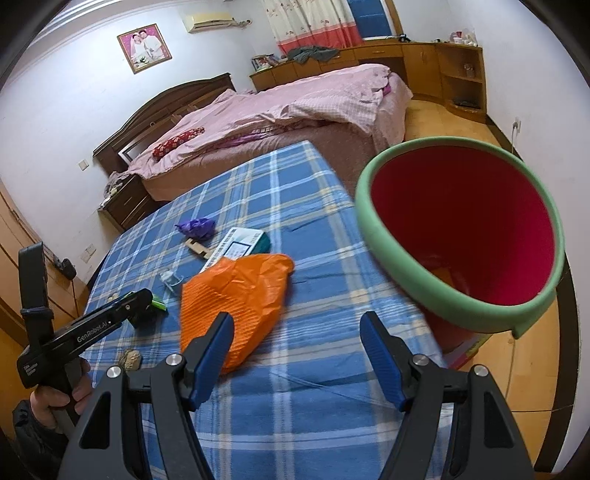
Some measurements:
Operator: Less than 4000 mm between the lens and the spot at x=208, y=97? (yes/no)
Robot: yes
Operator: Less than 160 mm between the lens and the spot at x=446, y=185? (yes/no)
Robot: no
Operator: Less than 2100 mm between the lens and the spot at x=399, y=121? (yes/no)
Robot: yes
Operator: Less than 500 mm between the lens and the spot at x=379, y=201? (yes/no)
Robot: yes
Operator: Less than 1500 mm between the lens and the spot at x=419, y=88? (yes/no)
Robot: no
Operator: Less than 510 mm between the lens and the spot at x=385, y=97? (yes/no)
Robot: no
